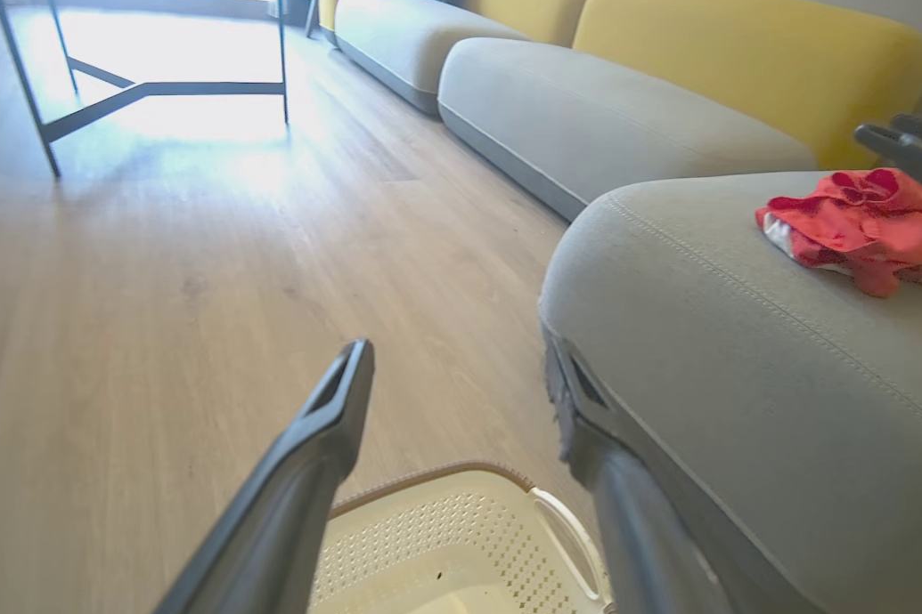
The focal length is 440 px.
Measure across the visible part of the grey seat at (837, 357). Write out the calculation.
Physical size ≈ 32.0 cm
Edges: (699, 487), (915, 285)
Apparent size = √((915 − 699)² + (487 − 285)²) = 296 px
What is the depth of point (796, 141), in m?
1.10
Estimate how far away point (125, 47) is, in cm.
180.0
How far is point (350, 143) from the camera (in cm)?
142.6
